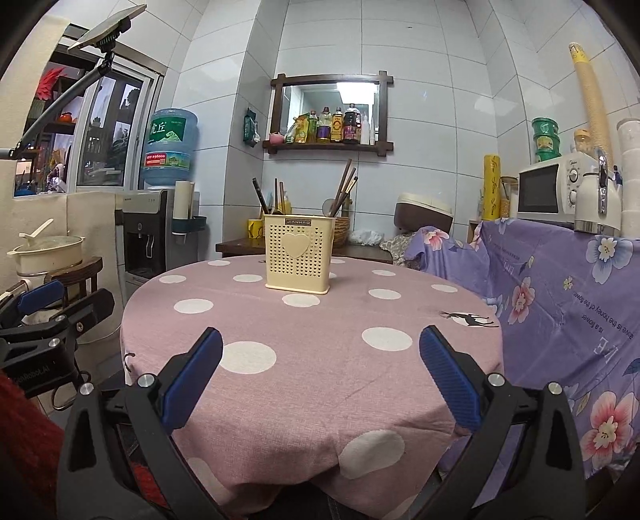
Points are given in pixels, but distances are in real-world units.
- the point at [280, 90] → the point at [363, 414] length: 167.9 cm.
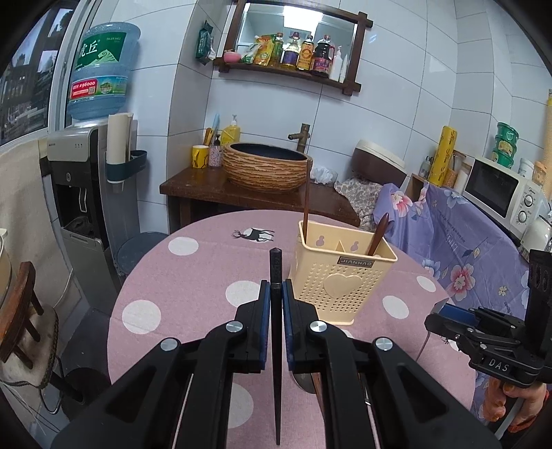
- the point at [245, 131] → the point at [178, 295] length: 95.9 cm.
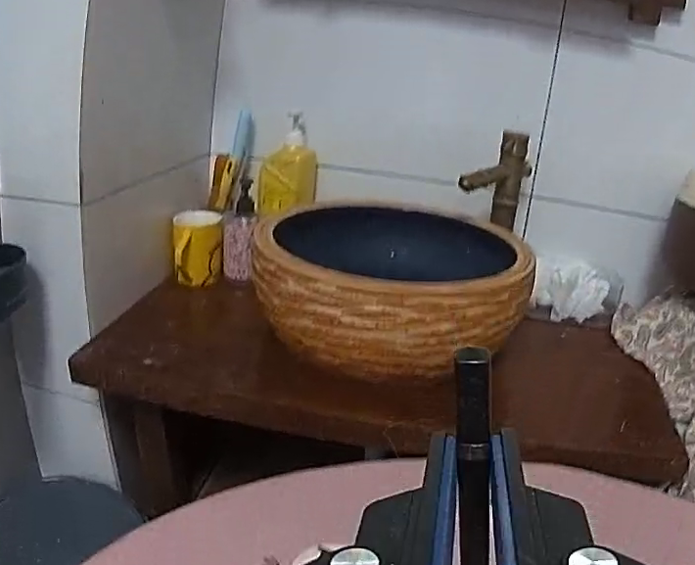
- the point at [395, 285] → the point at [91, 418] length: 53.0 cm.
